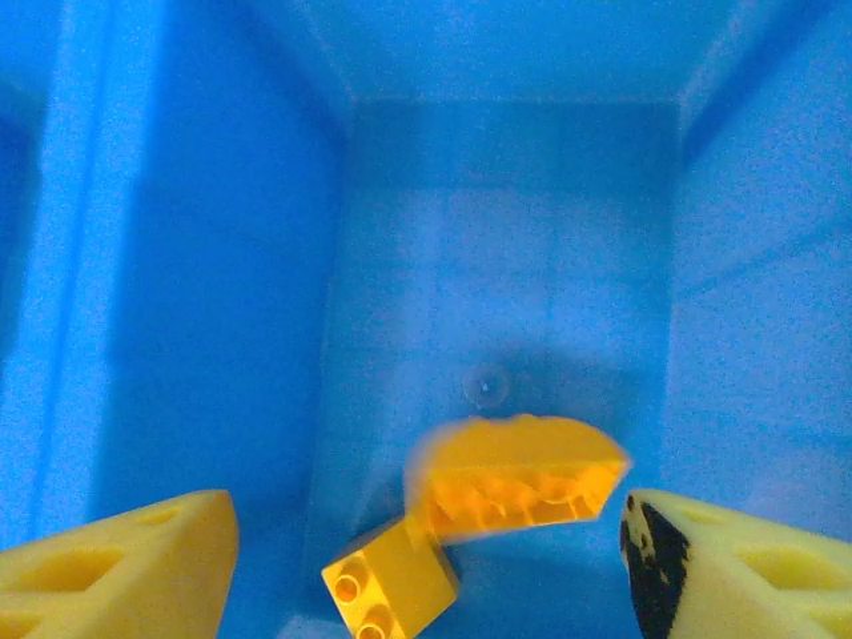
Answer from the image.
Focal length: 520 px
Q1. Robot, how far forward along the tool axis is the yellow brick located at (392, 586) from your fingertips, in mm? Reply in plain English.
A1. About 44 millimeters, forward only.

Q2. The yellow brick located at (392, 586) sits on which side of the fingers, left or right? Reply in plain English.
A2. For the yellow brick located at (392, 586), it's left.

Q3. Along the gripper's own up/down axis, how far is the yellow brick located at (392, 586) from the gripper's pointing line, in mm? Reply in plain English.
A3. That's 77 millimeters down, gripper frame.

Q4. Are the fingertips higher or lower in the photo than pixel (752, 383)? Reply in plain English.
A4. The fingertips are lower in the photo.

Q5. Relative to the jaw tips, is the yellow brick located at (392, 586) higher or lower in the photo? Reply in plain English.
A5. The yellow brick located at (392, 586) is lower in the photo.

